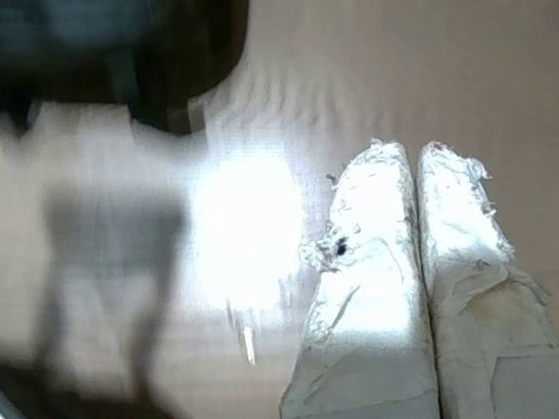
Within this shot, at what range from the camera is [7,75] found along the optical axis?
613 mm

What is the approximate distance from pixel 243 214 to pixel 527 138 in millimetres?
297

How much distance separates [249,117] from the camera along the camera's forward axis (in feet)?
2.236

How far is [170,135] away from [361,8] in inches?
9.33

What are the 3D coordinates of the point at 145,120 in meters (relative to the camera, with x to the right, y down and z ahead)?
(-0.133, -0.090, 0.684)

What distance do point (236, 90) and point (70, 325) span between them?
0.934 ft

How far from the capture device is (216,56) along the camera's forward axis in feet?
2.274

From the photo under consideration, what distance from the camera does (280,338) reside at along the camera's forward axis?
64.9 cm

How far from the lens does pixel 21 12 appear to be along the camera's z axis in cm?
56.0

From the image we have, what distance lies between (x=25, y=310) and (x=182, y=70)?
0.284 metres

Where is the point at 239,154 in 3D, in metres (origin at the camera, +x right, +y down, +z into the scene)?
(-0.039, -0.055, 0.677)

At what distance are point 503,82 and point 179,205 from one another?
352 millimetres

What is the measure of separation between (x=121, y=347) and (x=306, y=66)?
0.335m

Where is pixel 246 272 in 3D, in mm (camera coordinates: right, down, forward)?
(-31, 62, 661)

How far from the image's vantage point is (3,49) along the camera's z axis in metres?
0.564

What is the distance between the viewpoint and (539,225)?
0.634 m

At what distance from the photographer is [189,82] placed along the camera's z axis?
692 mm

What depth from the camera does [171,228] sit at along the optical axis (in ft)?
2.213
